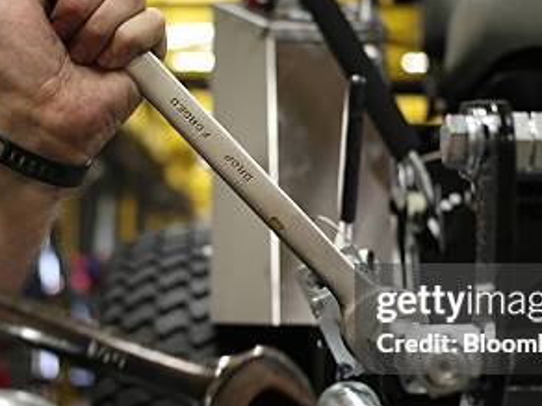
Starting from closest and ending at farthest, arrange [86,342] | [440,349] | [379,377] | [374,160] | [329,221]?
1. [86,342]
2. [440,349]
3. [379,377]
4. [329,221]
5. [374,160]

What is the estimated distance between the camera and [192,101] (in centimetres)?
76

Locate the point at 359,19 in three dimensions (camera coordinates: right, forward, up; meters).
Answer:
(0.11, 1.47, 0.23)

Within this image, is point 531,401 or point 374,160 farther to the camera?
point 374,160

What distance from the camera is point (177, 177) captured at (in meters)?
16.4

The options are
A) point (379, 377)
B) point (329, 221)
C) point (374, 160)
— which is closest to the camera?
point (379, 377)

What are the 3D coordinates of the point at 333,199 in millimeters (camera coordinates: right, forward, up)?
(66, 1264, 4)

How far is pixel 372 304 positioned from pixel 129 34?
25cm

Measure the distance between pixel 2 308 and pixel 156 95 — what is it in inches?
11.2

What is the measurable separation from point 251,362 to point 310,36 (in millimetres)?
878

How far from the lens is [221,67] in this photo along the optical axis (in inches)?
54.0

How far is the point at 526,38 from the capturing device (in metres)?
1.09

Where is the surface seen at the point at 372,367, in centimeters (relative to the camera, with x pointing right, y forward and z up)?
(6, 75, -10)

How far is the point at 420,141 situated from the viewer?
130 centimetres

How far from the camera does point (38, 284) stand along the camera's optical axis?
3143mm

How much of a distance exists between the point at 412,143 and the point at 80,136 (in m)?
0.41

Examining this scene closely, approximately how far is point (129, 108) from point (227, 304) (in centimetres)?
57

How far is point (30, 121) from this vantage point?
87 centimetres

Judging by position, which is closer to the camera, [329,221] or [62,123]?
[62,123]

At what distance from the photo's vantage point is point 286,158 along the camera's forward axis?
4.35ft

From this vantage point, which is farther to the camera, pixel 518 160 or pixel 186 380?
pixel 518 160

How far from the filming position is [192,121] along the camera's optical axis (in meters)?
0.76

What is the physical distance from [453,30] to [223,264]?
0.38 meters
